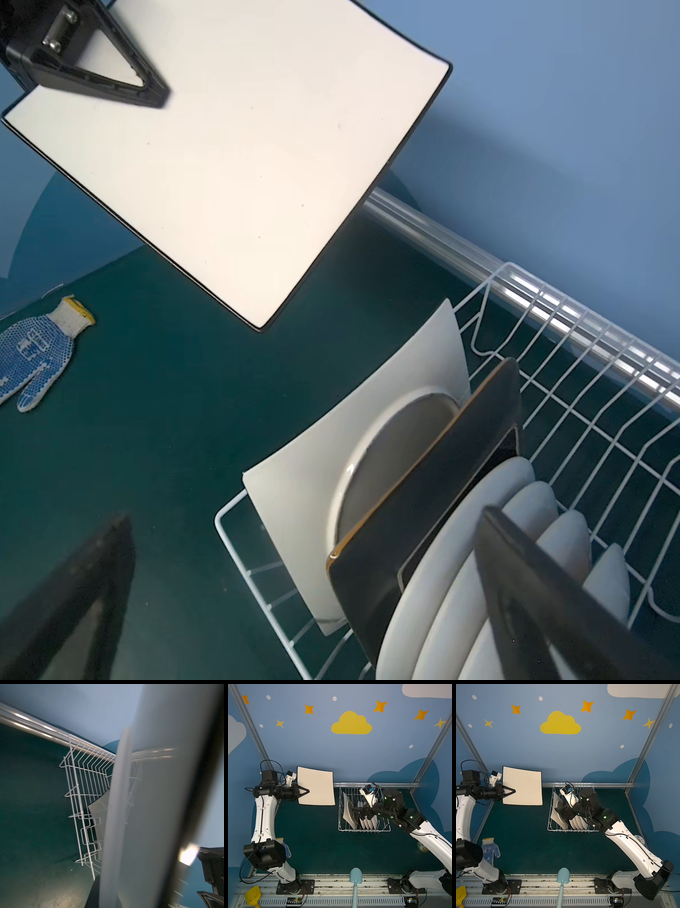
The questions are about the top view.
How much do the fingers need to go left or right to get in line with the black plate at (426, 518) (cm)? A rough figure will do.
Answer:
9cm to the right or so.
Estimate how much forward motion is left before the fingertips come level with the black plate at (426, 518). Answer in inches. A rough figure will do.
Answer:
4in ahead.
